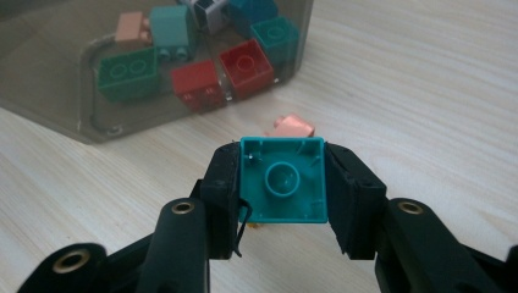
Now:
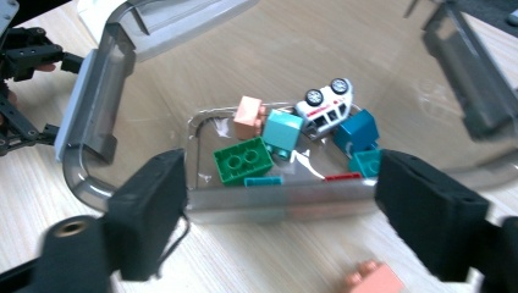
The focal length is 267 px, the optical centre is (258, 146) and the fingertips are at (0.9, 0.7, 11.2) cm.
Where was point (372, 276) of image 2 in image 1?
[278, 127]
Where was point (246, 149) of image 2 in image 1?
[133, 61]
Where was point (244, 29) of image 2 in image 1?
out of view
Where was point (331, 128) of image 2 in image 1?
[221, 9]
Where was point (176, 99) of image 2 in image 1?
[62, 39]
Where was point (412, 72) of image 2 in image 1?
out of view
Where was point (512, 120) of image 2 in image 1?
out of view
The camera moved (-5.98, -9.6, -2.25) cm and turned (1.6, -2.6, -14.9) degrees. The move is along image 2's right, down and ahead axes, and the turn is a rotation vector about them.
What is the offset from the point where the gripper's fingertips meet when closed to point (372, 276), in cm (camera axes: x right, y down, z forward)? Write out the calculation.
Same point in image 1: (278, 127)
Lens distortion: small
Corrected for the turn = (278, 127) rotated by (-1.6, 2.6, 14.9) degrees = (293, 142)
Parallax in y = 142 − 276 = -134 px
Pixels from centre = 142 − 146 = -4 px
Depth = (focal length × move down − pixels from centre × move ahead) ÷ parallax = (267 × (-9.6) − (-4) × (-2.25)) ÷ (-134) = (-2563.2 − 9) ÷ (-134) = -2572.2 ÷ (-134) = 19.2 cm
Right of the camera ≈ 8.3 cm
Down from the camera ≈ 9.5 cm
Offset = (right, down, depth) − fingertips = (8.3, 9.5, 19.2) − (0.9, 0.7, 11.2) = (7.4, 8.8, 8.0) cm
If I closed now, would that point be between the fingertips? no
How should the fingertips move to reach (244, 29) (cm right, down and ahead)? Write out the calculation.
Same point in image 1: out of view, so can't triangulate
Depth by eye ≈ 23.6 cm
Right of the camera = (x − centre x) × depth ÷ focal length = (244 − 258) × 23.6 ÷ 267 = -1.2 cm
Down from the camera = (y − centre y) × depth ÷ focal length = (29 − 146) × 23.6 ÷ 267 = -10.3 cm
Offset = (right, down, depth) − fingertips = (-1.2, -10.3, 23.6) − (0.9, 0.7, 11.2) = (-2.1, -11.0, 12.4) cm
If I closed now, would that point be between the fingertips? no
